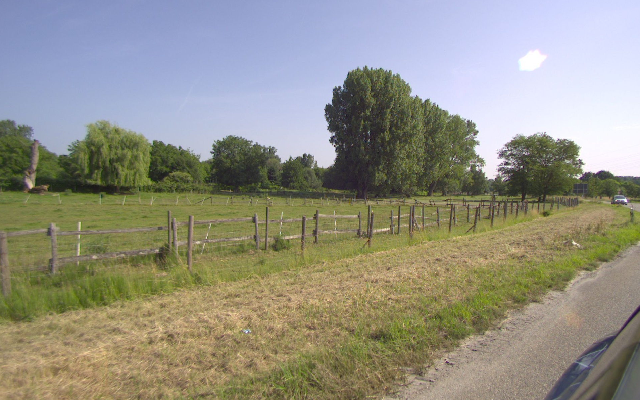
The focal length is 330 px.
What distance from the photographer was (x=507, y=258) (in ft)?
25.7

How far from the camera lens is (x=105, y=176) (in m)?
58.4

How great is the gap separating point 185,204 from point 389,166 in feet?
155

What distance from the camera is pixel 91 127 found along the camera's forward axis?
2273 inches

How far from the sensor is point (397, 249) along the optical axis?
11262 mm

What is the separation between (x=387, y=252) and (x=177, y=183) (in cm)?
7159

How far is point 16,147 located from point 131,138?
95.1 ft

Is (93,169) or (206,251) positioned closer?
(206,251)

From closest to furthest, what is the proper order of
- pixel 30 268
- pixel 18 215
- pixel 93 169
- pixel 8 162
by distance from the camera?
pixel 30 268, pixel 18 215, pixel 93 169, pixel 8 162

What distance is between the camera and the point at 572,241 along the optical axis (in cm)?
968

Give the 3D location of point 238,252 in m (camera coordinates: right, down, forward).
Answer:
(-2.75, 1.70, 11.22)

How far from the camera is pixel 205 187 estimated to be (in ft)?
256

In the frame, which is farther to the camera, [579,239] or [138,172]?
[138,172]

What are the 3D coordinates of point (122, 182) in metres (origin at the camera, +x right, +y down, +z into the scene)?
(-34.61, -2.92, 58.09)

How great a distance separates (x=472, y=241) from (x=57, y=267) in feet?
40.7

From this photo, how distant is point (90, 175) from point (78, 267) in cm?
6033

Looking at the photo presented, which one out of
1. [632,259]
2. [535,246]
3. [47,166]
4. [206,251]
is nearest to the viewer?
[632,259]

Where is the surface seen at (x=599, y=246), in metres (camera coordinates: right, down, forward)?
(7.50, 1.21, 9.01)

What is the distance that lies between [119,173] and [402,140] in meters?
58.4

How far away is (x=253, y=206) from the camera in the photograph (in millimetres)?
47715

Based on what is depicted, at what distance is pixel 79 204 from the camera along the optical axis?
4038cm

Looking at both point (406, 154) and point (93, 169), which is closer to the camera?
point (93, 169)

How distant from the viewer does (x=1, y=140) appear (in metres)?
67.3
